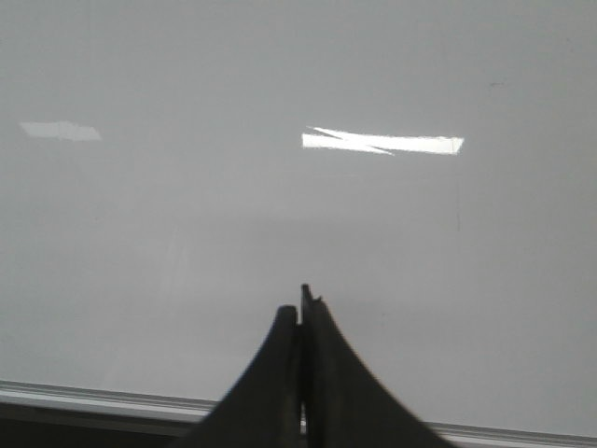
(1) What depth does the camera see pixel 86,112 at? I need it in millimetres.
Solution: 348 millimetres
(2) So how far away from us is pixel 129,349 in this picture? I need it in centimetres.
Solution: 35.9 centimetres
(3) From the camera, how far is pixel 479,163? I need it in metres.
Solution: 0.317 metres
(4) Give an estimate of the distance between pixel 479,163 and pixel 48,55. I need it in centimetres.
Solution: 32.4 centimetres
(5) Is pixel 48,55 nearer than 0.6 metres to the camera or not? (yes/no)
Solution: yes
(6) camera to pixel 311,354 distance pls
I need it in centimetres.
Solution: 8.9 centimetres
